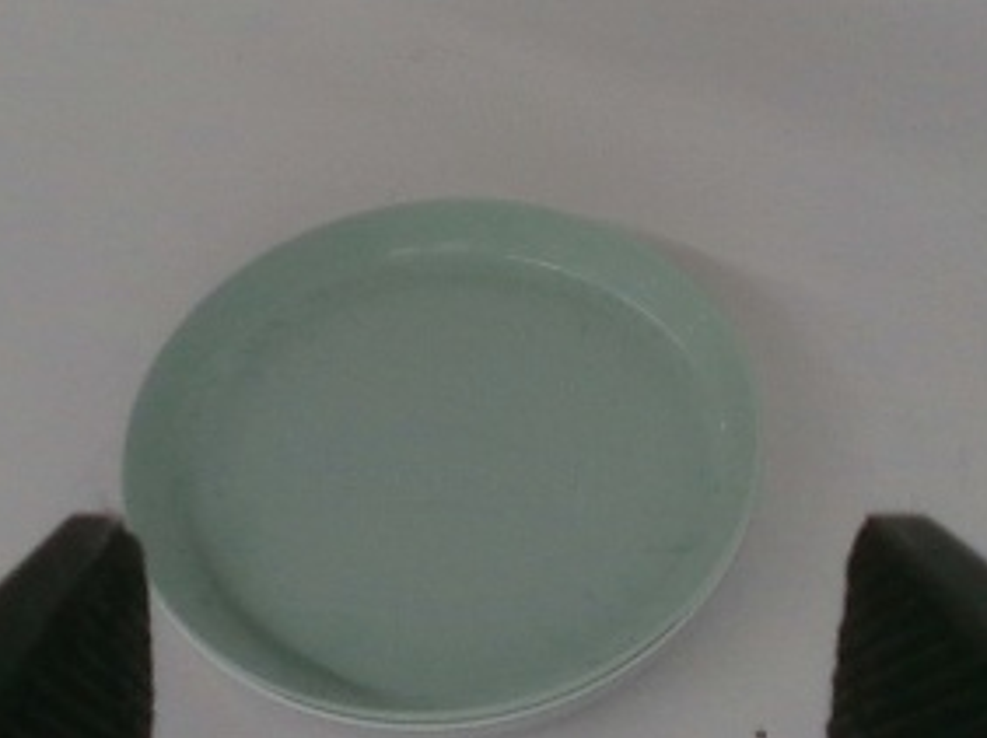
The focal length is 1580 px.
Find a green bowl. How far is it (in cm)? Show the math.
Location: (439, 442)
Edge pixels: (127, 465), (754, 465)
Apparent span = 754 - 127 = 627 px
True span ≈ 18.3 cm
Depth = focal length * true span / apparent span = 1580 * 18.3 / 627 = 46.1 cm
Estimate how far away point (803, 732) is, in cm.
40.6
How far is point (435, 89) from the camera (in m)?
0.605
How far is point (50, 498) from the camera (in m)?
0.486
